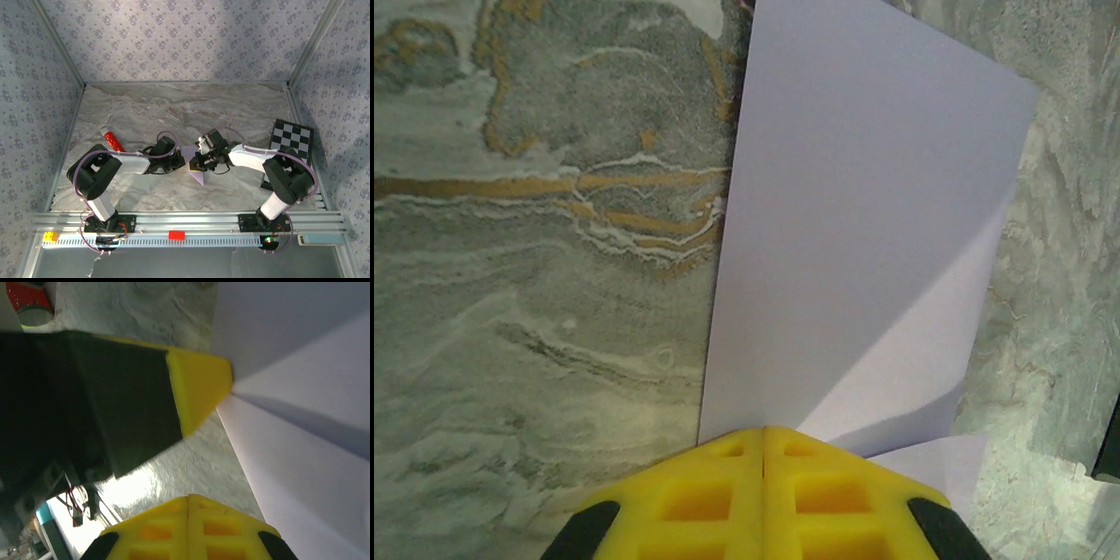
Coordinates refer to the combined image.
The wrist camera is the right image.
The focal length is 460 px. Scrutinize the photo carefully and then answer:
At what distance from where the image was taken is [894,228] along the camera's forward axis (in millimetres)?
108

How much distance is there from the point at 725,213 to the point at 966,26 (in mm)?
84

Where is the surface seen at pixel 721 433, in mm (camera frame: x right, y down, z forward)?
(-6, 29, 87)

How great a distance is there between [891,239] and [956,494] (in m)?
0.113

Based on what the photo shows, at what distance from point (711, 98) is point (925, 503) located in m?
0.066

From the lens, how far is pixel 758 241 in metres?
0.083

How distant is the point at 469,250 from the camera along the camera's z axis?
2.15 inches

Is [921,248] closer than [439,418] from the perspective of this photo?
No

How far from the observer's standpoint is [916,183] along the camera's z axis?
0.364 feet

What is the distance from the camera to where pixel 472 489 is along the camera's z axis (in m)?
0.060

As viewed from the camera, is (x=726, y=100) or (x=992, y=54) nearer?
(x=726, y=100)

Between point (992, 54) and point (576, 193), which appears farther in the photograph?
point (992, 54)

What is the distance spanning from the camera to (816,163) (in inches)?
3.47

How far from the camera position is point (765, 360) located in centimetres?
9.0

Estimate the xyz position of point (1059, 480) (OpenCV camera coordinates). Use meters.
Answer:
(0.181, 0.118, 0.267)

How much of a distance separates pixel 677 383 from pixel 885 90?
0.073m

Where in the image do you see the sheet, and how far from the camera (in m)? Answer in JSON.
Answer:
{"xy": [863, 209], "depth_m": 0.100}

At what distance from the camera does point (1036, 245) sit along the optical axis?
6.62 inches
